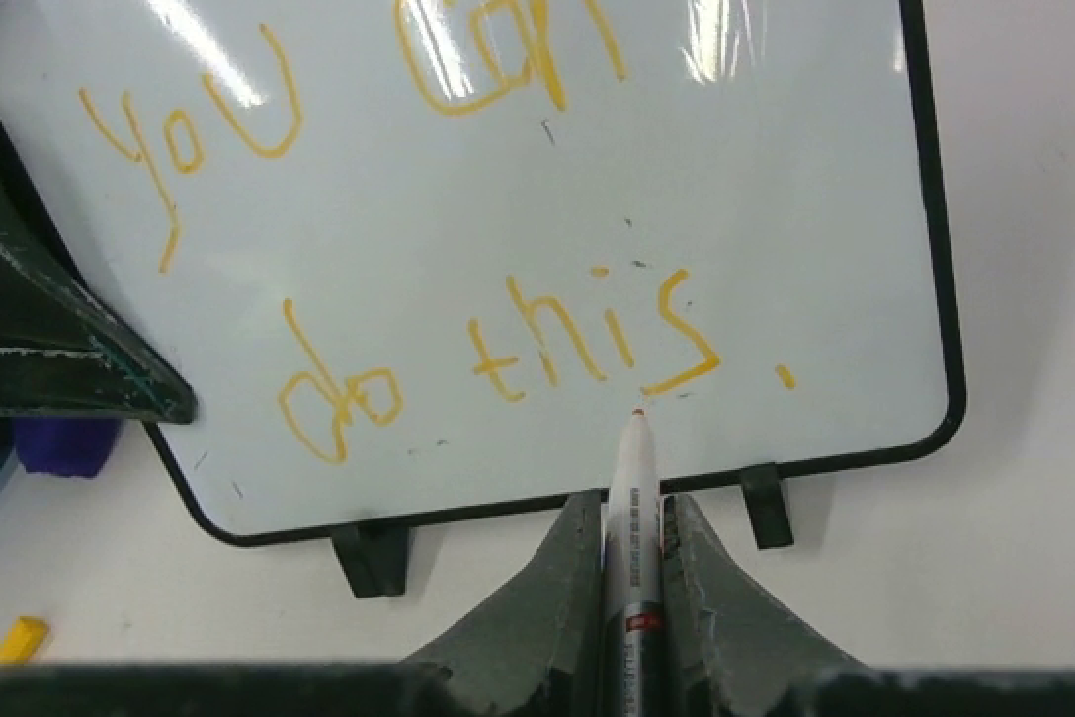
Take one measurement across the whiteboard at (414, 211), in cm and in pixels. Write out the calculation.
Physical span ~ 29.3 cm
Edges: (72, 253), (935, 148)
Span in pixels = sqrt((935 - 72)**2 + (253 - 148)**2) = 869 px
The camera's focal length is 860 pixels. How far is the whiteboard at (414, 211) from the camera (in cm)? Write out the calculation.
Depth = focal length * physical span / span in pixels = 860 * 29.3 / 869 = 29.0 cm
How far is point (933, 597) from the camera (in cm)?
29.1
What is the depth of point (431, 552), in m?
0.347
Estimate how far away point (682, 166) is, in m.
0.256
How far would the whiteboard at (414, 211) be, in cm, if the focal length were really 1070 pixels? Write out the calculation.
Depth = focal length * physical span / span in pixels = 1070 * 29.3 / 869 = 36.1 cm
